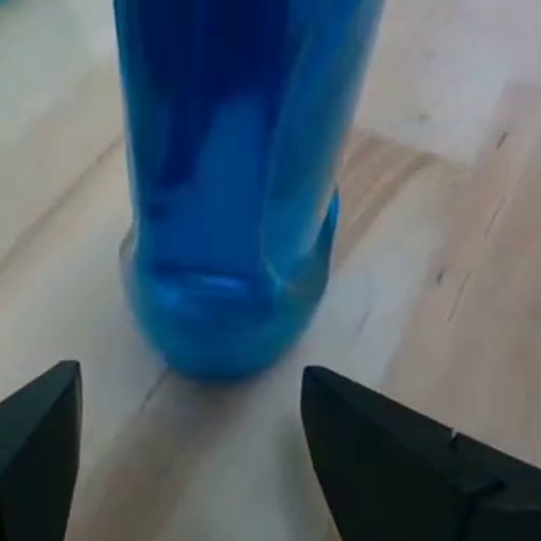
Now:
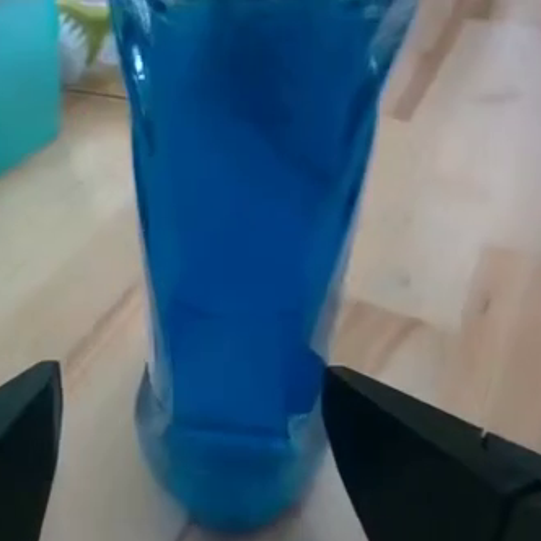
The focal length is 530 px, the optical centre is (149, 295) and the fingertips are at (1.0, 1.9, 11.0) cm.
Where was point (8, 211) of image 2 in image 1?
[1, 45]
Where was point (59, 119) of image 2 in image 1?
out of view
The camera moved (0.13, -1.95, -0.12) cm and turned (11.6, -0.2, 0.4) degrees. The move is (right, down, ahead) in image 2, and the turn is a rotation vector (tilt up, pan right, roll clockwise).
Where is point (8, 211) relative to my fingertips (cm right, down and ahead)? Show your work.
Same point in image 1: (1, 45)
Lens distortion: small
Corrected for the turn = (1, 45) rotated by (-11.6, 0.2, -0.4) degrees = (12, 167)
Shift in y = 167 - 211 = -44 px
Pixels from centre = 167 - 295 = -128 px
Depth = (focal length × move down - pixels from centre × move ahead) / shift = (530 × (-1.95) - (-128) × (-0.12)) / (-44) = (-1033.5 - 15.36) / (-44) = -1048.86 / (-44) = 23.8 cm
Right of the camera = (x - centre x) × depth / focal length = (8 - 149) × 23.8 / 530 = -6.3 cm
Down from the camera = (y - centre y) × depth / focal length = (211 - 295) × 23.8 / 530 = -3.8 cm
From the fingertips = (right, down, depth) - fingertips = (-6.3, -3.8, 23.8) - (1.0, 1.9, 11.0) = (-7.3, -5.7, 12.8) cm
Between the fingers? no
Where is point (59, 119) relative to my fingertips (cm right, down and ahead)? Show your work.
Same point in image 1: out of view, so can't triangulate
Depth ≈ 27.0 cm
Right of the camera = (x - centre x) × depth / focal length = (59 - 149) × 27.0 / 530 = -4.6 cm
Down from the camera = (y - centre y) × depth / focal length = (119 - 295) × 27.0 / 530 = -9.0 cm
From the fingertips = (right, down, depth) - fingertips = (-4.6, -9.0, 27.0) - (1.0, 1.9, 11.0) = (-5.6, -10.9, 16.0) cm
Between the fingers? no
